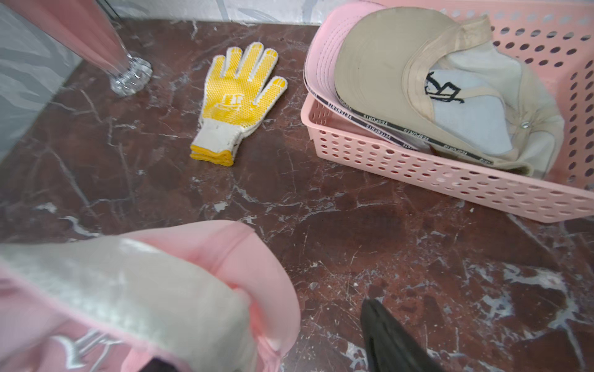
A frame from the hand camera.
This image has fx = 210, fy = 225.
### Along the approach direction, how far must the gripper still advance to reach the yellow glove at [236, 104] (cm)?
31.4 centimeters.

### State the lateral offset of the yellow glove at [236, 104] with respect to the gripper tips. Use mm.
Something like 95 millimeters left.

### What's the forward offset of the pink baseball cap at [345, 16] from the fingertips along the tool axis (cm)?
About 24.6 centimeters.

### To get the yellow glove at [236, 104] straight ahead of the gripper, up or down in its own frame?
It's up in the gripper's frame.

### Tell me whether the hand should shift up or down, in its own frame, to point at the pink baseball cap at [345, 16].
The gripper should go up.

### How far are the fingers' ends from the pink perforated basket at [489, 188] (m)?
It measures 0.230 meters.

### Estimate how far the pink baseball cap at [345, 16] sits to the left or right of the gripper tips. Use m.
0.063 meters right or so.

